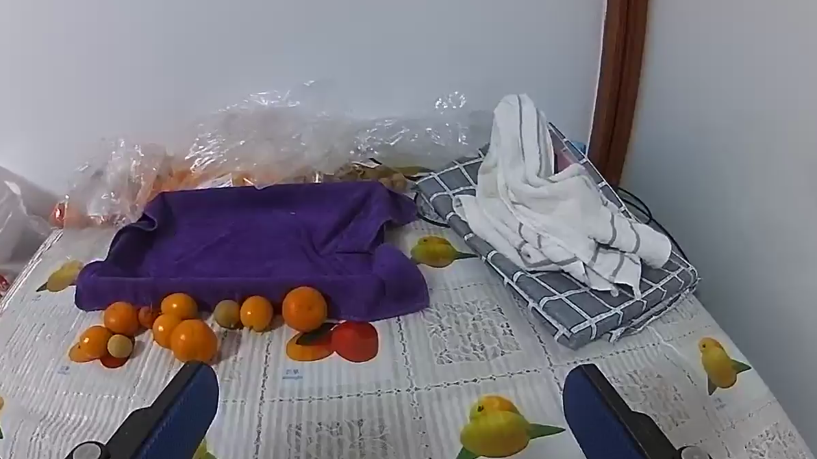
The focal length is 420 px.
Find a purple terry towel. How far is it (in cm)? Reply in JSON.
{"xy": [212, 245], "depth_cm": 49.3}
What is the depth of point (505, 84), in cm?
63.2
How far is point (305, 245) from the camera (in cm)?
48.7
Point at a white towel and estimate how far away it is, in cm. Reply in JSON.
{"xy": [547, 221], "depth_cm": 41.3}
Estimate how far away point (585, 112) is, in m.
0.669
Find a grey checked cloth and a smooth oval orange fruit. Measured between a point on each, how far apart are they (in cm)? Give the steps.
Grey checked cloth: pixel (581, 313), depth ≈ 35.3 cm
Smooth oval orange fruit: pixel (304, 310), depth ≈ 37.1 cm
Gap in the image plane ≈ 25.1 cm
Depth gap = 37.1 − 35.3 = 1.8 cm
Total distance = √(gap in the image plane² + depth gap²) = √(25.1² + 1.8²) = 25.2 cm
